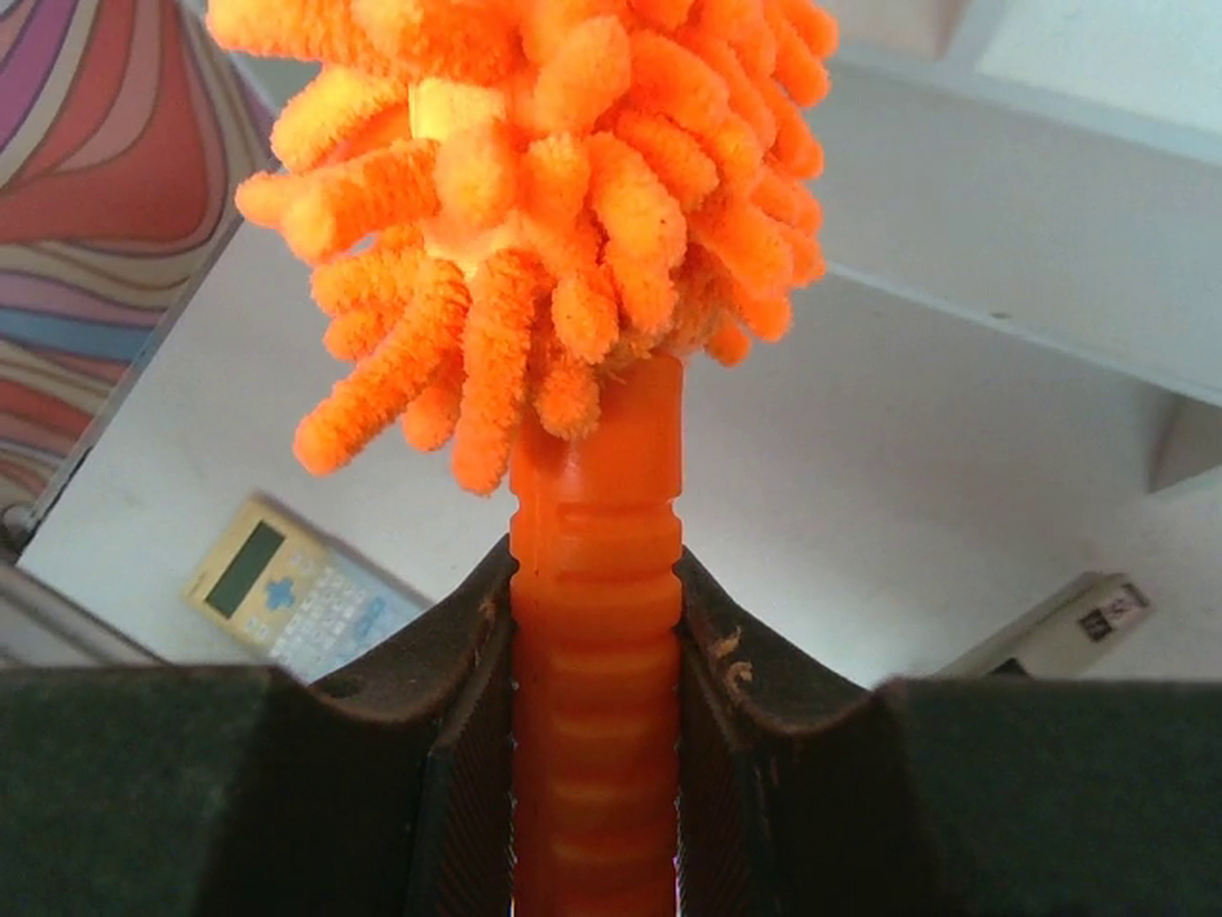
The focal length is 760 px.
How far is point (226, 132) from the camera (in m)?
0.58
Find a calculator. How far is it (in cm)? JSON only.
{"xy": [277, 583], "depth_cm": 45.8}
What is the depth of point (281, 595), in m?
0.46
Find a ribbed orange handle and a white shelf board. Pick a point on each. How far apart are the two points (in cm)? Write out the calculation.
Ribbed orange handle: pixel (596, 533), depth ≈ 10.4 cm
White shelf board: pixel (905, 472), depth ≈ 44.3 cm
Gap in the image plane ≈ 17.6 cm
Depth gap = 44.3 - 10.4 = 33.9 cm
Distance = √(gap in the image plane² + depth gap²) = √(17.6² + 33.9²) = 38.2 cm
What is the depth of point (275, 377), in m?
0.52
